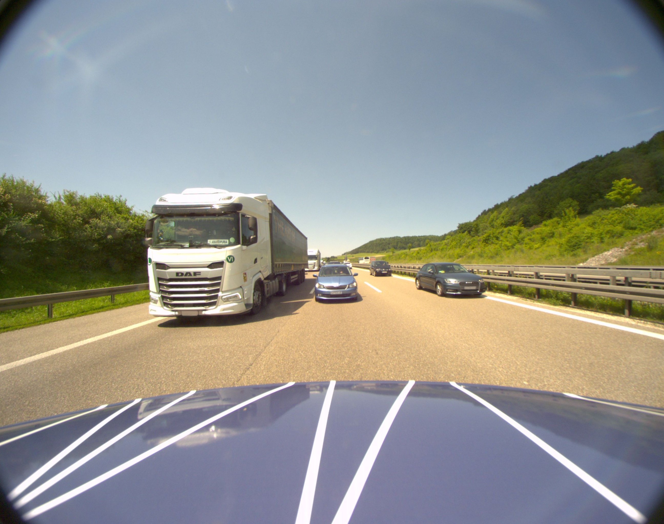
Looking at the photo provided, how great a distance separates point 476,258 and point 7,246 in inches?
2394

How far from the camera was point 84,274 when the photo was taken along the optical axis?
12161 millimetres

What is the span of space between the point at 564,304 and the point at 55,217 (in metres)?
21.7

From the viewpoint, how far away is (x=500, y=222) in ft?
180

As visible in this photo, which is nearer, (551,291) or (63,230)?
(551,291)

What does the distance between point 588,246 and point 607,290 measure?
110ft

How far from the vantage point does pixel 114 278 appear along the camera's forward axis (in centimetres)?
1366

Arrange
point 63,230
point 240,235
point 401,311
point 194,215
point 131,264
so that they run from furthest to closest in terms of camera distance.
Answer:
point 131,264, point 63,230, point 401,311, point 240,235, point 194,215

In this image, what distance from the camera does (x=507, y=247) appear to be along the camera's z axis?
4606 cm

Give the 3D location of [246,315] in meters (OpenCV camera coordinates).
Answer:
(-2.34, 1.36, 6.25)

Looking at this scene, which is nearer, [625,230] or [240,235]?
[240,235]

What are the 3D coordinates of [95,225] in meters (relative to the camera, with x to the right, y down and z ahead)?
(-13.08, -2.13, 12.80)

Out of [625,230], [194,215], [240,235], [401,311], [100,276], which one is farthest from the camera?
[625,230]

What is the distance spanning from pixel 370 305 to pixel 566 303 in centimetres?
639

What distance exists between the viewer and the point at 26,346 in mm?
5089

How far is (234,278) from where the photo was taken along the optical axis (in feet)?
19.1

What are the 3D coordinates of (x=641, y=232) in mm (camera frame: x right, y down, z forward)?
(36963, -3839, 27925)

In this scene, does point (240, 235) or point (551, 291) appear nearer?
point (240, 235)

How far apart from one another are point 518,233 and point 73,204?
60024 millimetres

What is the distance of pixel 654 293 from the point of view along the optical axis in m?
6.26

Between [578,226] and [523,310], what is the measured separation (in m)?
45.3

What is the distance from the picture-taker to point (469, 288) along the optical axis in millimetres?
9329

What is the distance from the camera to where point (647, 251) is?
930 inches
